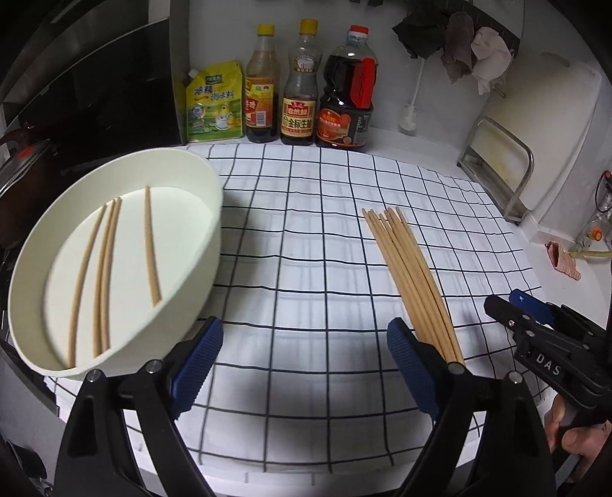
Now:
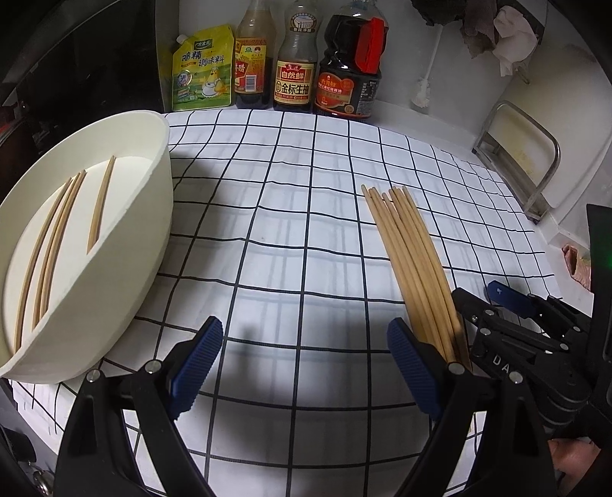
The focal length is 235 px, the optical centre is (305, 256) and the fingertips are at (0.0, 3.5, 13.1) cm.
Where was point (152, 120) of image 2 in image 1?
[191, 158]
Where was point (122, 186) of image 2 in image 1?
[166, 213]
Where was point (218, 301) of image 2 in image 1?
[264, 302]
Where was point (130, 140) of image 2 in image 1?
[165, 172]
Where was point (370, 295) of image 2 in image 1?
[375, 293]
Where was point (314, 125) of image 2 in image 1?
[319, 158]
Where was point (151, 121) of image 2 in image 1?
[189, 159]
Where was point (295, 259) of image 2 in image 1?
[318, 269]
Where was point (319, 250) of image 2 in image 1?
[334, 261]
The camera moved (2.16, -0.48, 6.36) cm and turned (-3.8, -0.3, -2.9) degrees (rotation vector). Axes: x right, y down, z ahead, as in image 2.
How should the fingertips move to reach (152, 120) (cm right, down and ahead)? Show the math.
Match in image 1: (191, 158)
Lens distortion: too large to triangulate
Estimated depth ≈ 15.7 cm
Right of the camera ≈ -14.3 cm
Down from the camera ≈ -12.7 cm
Offset = (right, down, depth) − fingertips = (-14.3, -12.7, 15.7) − (0.0, 3.5, 13.1) = (-14.3, -16.2, 2.6) cm
Between the fingers? no
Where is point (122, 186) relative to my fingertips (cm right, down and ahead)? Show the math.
Match in image 1: (166, 213)
Lens distortion: too large to triangulate
Estimated depth ≈ 17.5 cm
Right of the camera ≈ -18.4 cm
Down from the camera ≈ -7.1 cm
Offset = (right, down, depth) − fingertips = (-18.4, -7.1, 17.5) − (0.0, 3.5, 13.1) = (-18.4, -10.6, 4.4) cm
Between the fingers? no
